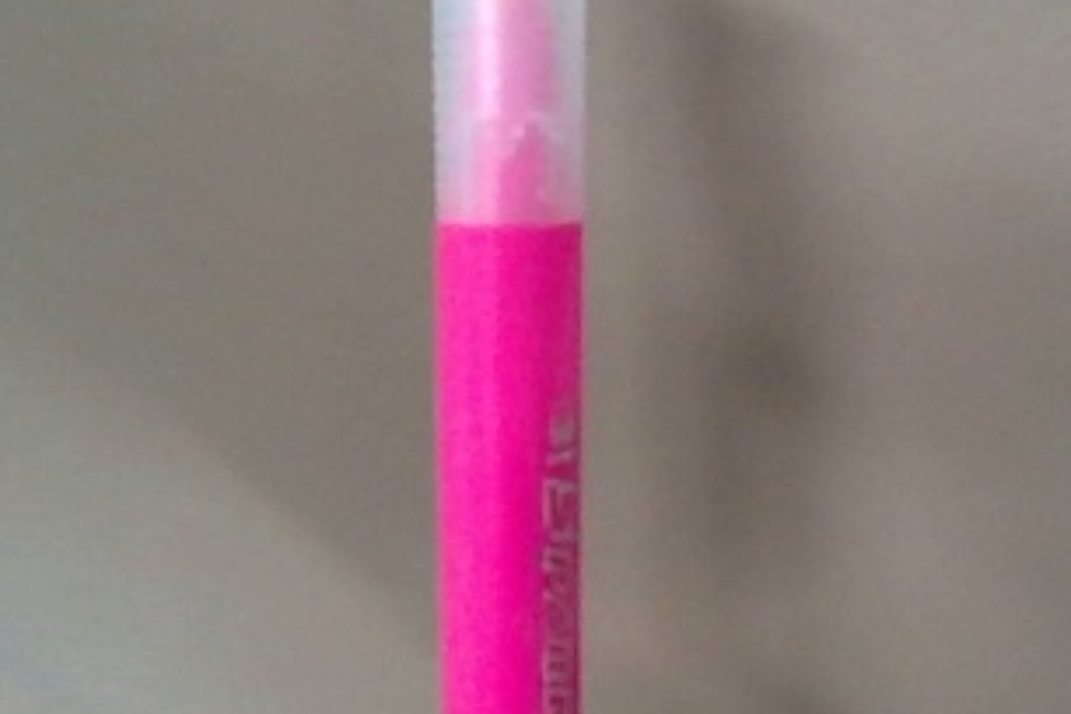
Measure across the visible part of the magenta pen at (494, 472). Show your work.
True size ≈ 1.4 cm
Opposite edges: (439, 472), (579, 472)
Apparent size = 579 - 439 = 140 px
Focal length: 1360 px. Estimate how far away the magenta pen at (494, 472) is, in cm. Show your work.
Depth = focal length * true size / apparent size = 1360 * 1.4 / 140 = 13.6 cm
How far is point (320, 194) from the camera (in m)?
0.201
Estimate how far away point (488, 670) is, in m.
0.140
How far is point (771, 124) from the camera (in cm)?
17.5
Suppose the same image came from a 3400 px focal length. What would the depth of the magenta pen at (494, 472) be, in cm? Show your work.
Depth = focal length * true size / apparent size = 3400 * 1.4 / 140 = 34.0 cm
